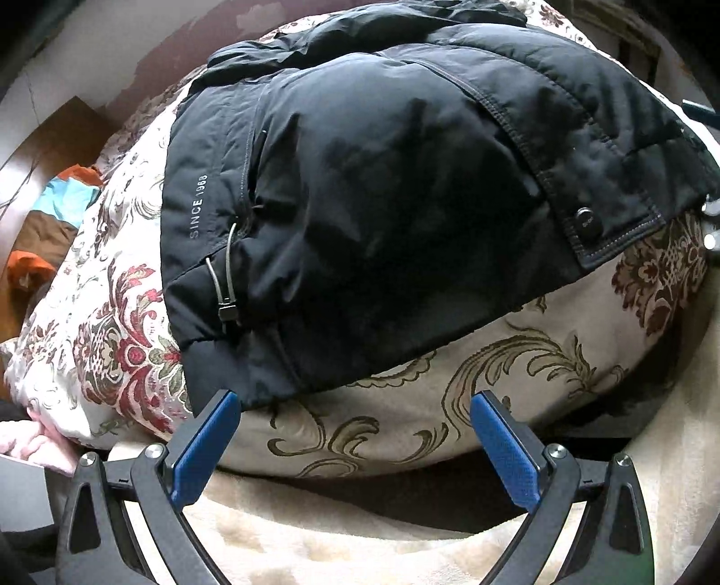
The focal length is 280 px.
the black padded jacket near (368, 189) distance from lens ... 10.1 cm
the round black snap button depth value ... 7.8 cm
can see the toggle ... True
